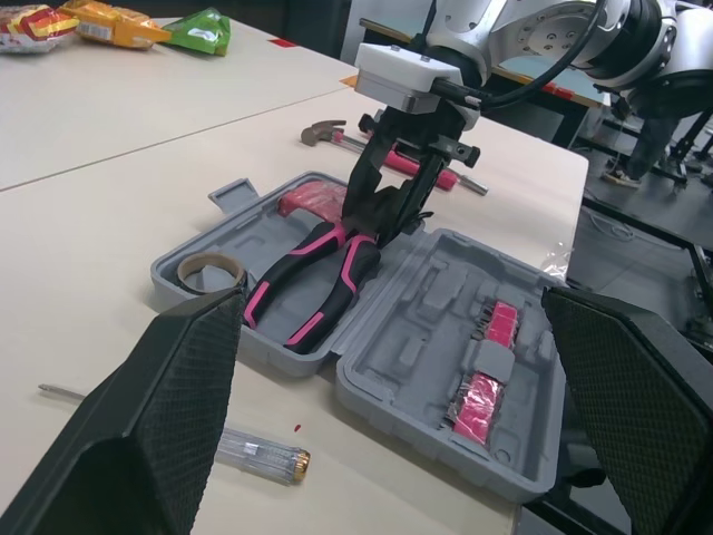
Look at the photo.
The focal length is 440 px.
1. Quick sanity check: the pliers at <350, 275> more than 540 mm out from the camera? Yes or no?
no
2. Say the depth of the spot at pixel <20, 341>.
~219 mm
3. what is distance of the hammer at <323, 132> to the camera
~510 mm
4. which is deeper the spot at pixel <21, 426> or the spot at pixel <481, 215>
the spot at pixel <481, 215>
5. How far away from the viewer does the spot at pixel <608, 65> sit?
~340 mm
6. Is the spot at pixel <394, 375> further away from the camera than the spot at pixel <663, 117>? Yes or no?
no
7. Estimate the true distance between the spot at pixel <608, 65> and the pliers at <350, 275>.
~265 mm
